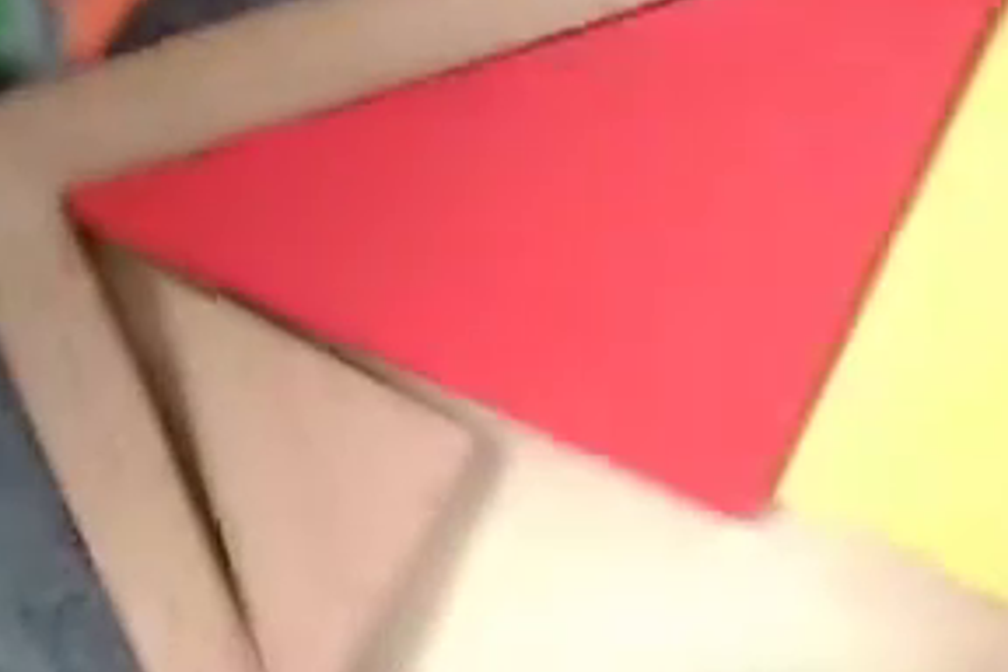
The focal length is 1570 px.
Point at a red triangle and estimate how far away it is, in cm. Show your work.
Pixel: (614, 229)
Opposite edges: (556, 39), (705, 502)
Apparent size = sqrt((705 - 556)^2 + (502 - 39)^2) = 486 px
Physical size ≈ 4.5 cm
Distance = focal length * physical size / apparent size = 1570 * 4.5 / 486 = 14.5 cm
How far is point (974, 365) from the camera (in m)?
0.158
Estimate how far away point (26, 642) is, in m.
0.152
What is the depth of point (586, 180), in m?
0.147
